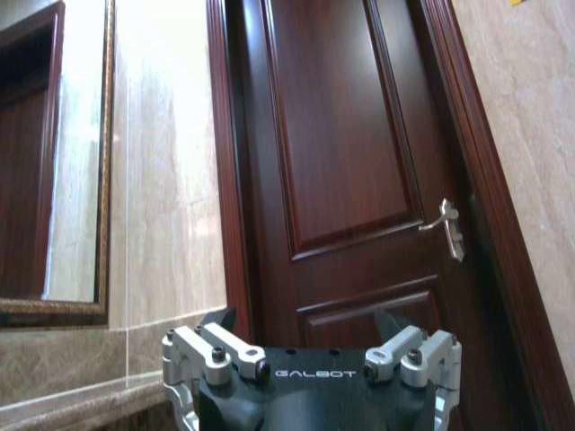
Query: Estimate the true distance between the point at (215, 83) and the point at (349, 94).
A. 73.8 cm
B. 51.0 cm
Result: B
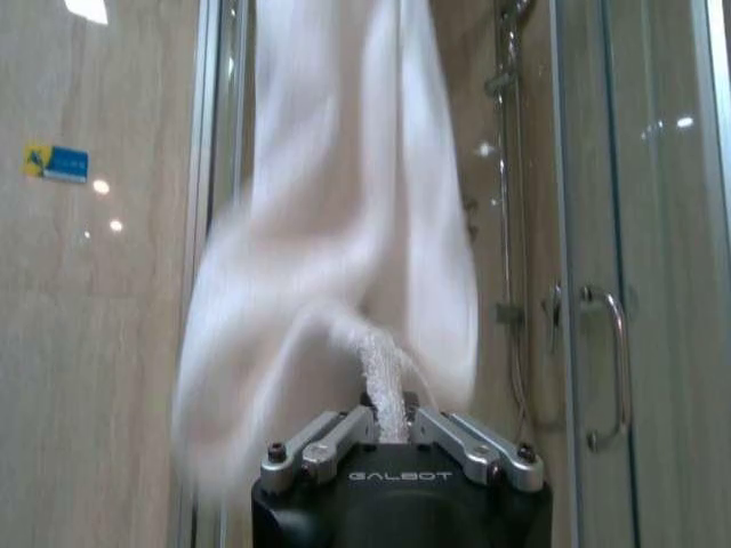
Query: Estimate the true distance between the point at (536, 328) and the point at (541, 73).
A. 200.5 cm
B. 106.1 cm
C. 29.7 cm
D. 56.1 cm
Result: D
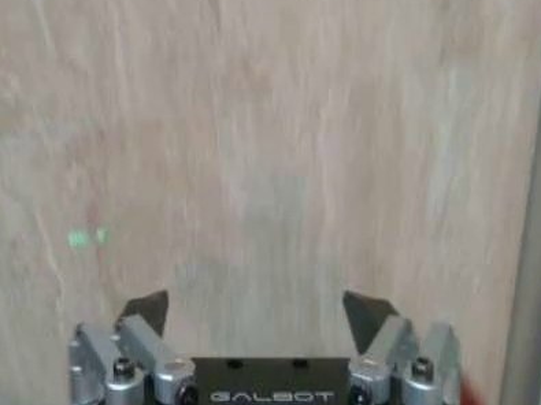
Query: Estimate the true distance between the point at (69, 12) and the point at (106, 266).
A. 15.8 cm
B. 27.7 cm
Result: A
